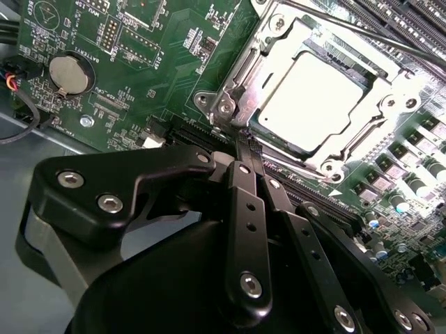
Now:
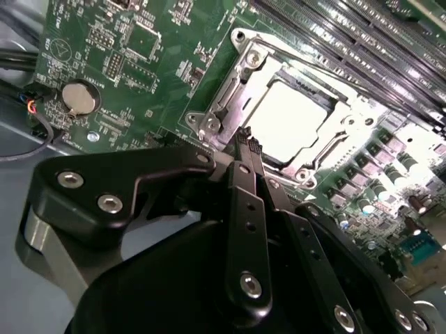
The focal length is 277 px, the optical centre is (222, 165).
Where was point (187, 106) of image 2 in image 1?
[196, 84]
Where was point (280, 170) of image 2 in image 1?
[303, 161]
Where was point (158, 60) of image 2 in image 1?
[162, 28]
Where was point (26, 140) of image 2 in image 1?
[9, 124]
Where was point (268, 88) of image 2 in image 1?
[294, 60]
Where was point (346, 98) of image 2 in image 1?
[386, 74]
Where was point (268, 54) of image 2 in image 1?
[296, 19]
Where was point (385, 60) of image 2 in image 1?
[440, 25]
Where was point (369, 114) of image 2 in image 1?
[413, 94]
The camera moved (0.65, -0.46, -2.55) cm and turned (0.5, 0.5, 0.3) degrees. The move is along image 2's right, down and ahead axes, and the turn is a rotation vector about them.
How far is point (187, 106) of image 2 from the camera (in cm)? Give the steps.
Match in image 1: (196, 84)
Lens distortion: small
With the camera's turn undone = (196, 84) rotated by (-0.5, -0.5, -0.3) degrees = (193, 87)
Disparity in y = 87 - 106 = -19 px
Pixels from centre = 87 - 165 = -78 px
Depth = (focal length · move down - pixels from centre · move ahead) / disparity = (277 · (-0.46) - (-78) · (-2.55)) / (-19) = (-127.42 - 198.9) / (-19) = -326.32 / (-19) = 17.2 cm
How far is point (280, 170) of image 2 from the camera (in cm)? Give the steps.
Match in image 1: (303, 161)
Lens distortion: small
With the camera's turn undone = (303, 161) rotated by (-0.5, -0.5, -0.3) degrees = (300, 163)
Disparity in x = 300 - 280 = 20 px
Pixels from centre = 300 - 222 = 78 px
Depth = (focal length · move right - pixels from centre · move ahead) / disparity = (277 · 0.65 - 78 · (-2.55)) / 20 = (180.05 - (-198.9)) / 20 = 378.95 / 20 = 18.9 cm
